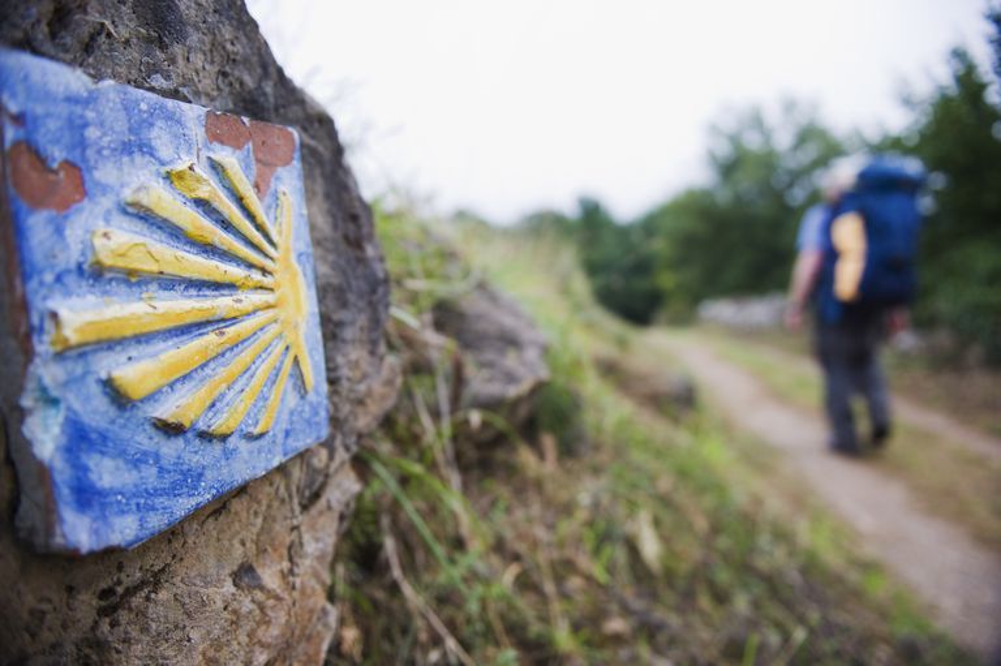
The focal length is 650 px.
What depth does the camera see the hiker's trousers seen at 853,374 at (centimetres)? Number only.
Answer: 373.3
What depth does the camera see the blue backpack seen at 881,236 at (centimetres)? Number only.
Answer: 330.6
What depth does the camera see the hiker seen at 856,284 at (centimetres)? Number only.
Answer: 334.9
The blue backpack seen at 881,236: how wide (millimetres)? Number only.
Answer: 475
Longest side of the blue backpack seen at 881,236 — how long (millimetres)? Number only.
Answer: 798
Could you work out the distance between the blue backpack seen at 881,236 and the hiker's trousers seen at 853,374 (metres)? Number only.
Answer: 0.852
